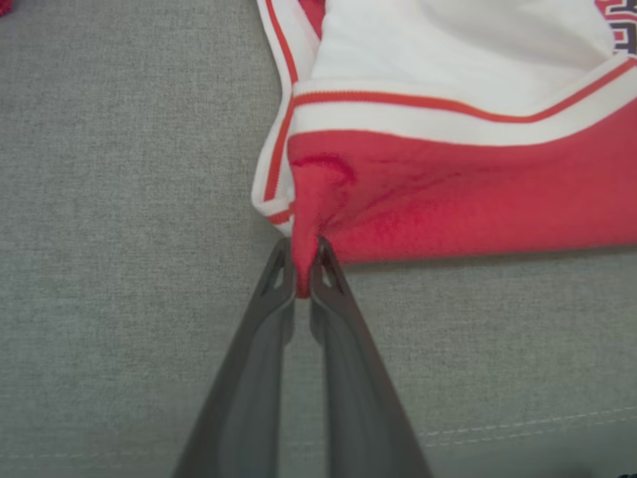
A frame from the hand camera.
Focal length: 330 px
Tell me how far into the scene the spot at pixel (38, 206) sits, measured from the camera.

12 cm

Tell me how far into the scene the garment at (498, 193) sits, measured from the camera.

14 cm

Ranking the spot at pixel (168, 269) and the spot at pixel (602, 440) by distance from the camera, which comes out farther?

The spot at pixel (602, 440)

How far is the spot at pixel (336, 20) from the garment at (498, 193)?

10 cm

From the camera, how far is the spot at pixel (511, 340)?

14 cm

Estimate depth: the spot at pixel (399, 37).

14 cm

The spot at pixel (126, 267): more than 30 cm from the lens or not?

No

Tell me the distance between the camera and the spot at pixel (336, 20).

13 cm

